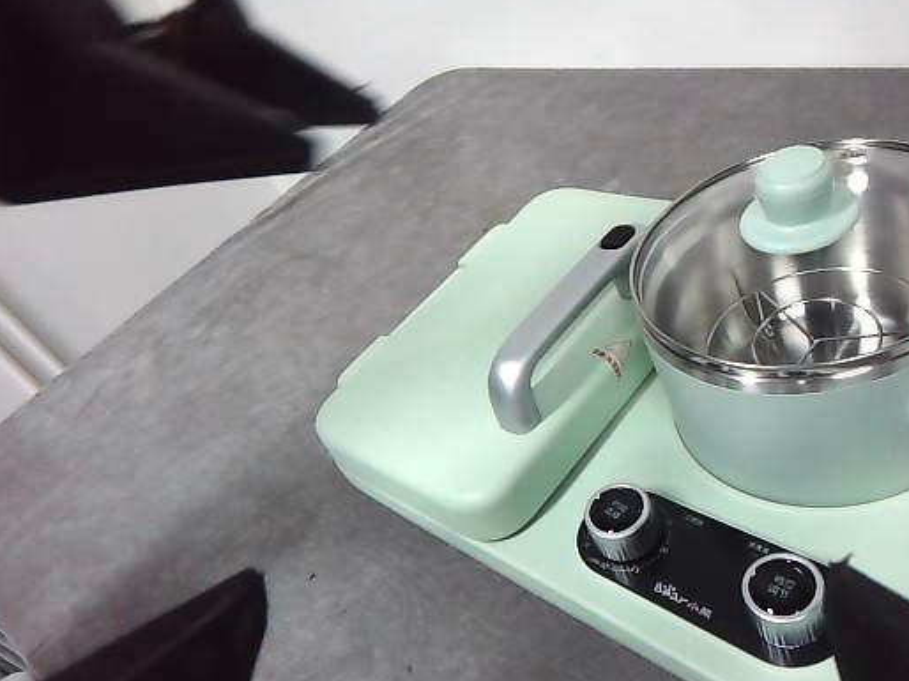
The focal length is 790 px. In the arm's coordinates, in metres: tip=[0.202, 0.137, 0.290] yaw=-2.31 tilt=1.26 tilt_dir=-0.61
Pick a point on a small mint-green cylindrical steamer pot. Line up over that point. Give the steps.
Small mint-green cylindrical steamer pot: at (819, 289)
Going straight down, the gripper lands: below the picture
Error right in the picture ≈ 0.085 m
Error up in the picture ≈ 0.255 m
Picture right, in the arm's axes = (cos(yaw), sin(yaw)) = (cos(-2.31), sin(-2.31)) = (-0.674, -0.739)
Picture up, in the arm's axes = (-sin(yaw), cos(yaw)) = (0.739, -0.674)
Move = error right × picture right + error up × picture up = 0.085 × (-0.674, -0.739) + 0.255 × (0.739, -0.674) = (0.131, -0.235) m
Target = tip + move = (0.202, 0.137) + (0.131, -0.235) = (0.333, -0.098) m
Distance to move = √(0.131² + (-0.235)²) = 0.269 m
Lined up to begin with (within 0.02 m)? 0.269 ≥ 0.02, so no
